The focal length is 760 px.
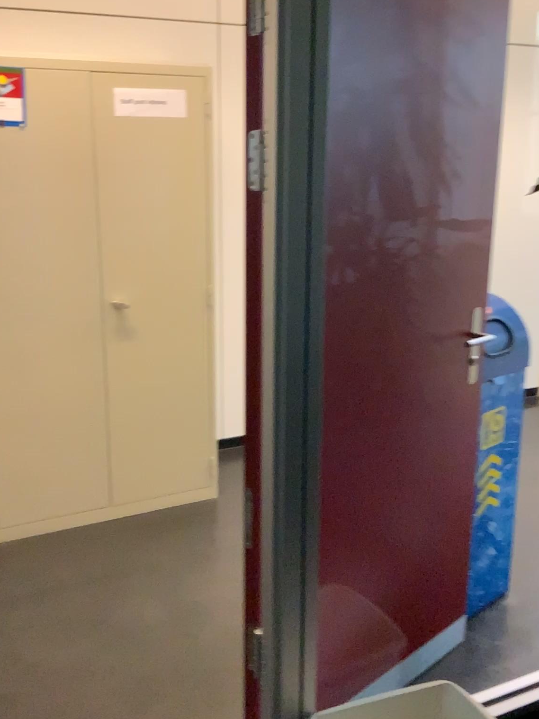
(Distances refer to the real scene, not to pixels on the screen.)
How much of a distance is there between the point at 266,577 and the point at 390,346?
681 mm

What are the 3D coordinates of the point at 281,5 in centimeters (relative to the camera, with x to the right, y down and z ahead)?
(2, -66, 138)

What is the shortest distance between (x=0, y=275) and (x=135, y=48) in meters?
1.24

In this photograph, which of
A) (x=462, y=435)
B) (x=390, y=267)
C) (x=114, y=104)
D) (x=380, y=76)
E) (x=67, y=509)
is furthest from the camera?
(x=67, y=509)

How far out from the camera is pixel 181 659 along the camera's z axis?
8.00 feet

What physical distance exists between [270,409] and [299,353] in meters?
0.14

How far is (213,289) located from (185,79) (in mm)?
1100

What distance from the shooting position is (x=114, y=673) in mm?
2368

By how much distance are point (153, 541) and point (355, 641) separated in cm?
126

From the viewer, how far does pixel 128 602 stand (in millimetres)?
2719

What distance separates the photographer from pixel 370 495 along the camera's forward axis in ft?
6.79

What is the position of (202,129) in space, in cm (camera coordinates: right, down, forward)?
(-28, -98, 320)

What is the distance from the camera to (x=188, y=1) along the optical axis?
339cm

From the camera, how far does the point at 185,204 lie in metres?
3.14

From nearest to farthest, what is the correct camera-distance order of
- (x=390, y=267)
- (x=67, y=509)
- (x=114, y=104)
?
(x=390, y=267) < (x=114, y=104) < (x=67, y=509)

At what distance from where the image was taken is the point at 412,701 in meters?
1.89

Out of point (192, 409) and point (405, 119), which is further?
point (192, 409)

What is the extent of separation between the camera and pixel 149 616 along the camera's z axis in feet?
8.67

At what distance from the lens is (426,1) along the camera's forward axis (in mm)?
1809

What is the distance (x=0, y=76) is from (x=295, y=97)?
1710 millimetres

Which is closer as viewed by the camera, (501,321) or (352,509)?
(352,509)

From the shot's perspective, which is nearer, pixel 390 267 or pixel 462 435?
pixel 390 267

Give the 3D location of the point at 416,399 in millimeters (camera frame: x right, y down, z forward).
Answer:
(404, 110, 2117)
